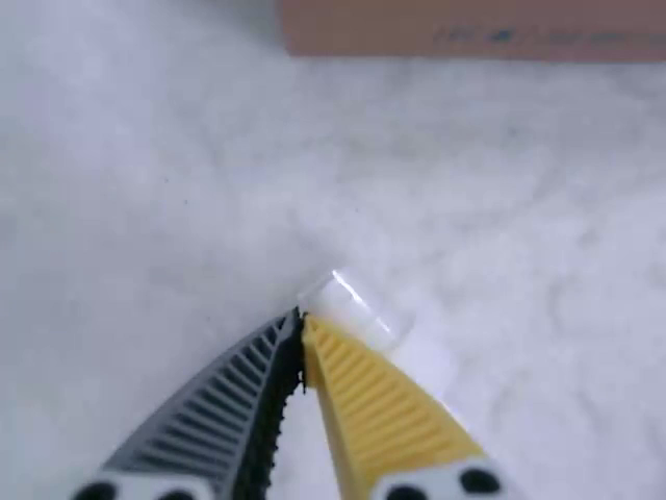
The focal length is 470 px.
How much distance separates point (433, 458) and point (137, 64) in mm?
123

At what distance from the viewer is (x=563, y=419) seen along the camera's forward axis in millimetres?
144

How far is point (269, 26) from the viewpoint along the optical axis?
0.131 metres

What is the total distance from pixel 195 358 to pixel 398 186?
77mm

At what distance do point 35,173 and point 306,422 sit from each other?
0.342 feet

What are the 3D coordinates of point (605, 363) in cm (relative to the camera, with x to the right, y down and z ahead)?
(8.3, 3.4, 14.4)

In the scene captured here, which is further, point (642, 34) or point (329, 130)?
point (329, 130)

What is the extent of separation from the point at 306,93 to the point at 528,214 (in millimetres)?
74

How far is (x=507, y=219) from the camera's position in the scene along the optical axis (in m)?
0.139

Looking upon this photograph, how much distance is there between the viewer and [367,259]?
13.8 centimetres

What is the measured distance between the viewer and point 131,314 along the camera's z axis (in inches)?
5.31

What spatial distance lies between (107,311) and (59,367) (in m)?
0.021

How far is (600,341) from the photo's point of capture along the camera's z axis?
14.3cm

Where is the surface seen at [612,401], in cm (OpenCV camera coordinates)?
(8.6, 4.7, 14.5)

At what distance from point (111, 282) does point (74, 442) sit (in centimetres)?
4.8

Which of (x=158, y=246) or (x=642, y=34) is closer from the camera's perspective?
(x=642, y=34)

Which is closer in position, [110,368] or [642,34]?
[642,34]

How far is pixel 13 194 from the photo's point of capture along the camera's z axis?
13.1cm

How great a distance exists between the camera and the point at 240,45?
131mm

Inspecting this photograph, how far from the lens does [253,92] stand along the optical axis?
0.133m

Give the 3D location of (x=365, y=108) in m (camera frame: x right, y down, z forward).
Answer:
(0.009, -0.040, 0.135)
